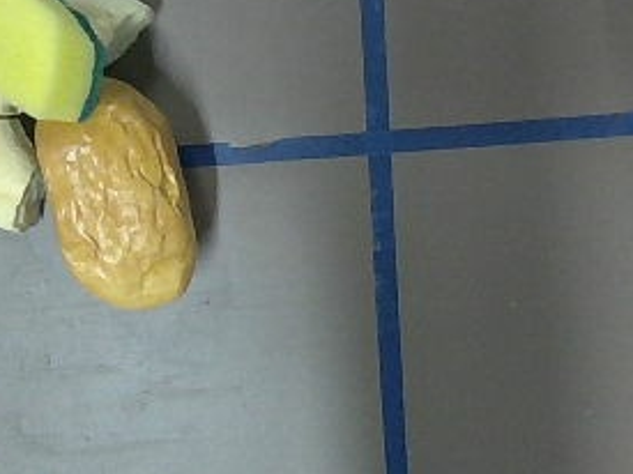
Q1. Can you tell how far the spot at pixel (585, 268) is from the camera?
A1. 460 mm

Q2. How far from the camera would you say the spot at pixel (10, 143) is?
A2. 421 mm

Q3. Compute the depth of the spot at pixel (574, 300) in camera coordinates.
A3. 461 mm

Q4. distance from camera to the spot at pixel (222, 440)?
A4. 466 mm

